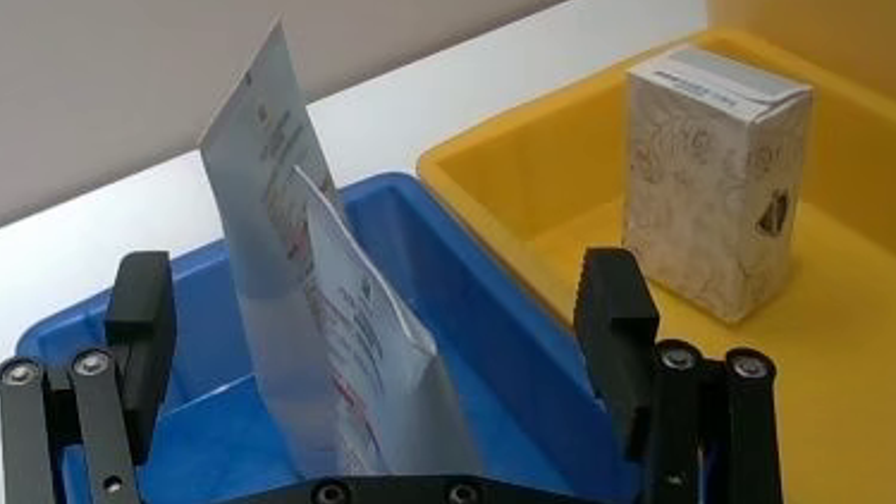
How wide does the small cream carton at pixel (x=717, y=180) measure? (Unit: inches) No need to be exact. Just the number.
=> 3
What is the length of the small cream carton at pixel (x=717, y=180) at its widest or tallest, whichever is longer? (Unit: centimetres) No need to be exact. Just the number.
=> 10
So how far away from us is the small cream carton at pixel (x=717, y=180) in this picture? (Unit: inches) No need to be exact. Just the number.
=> 14
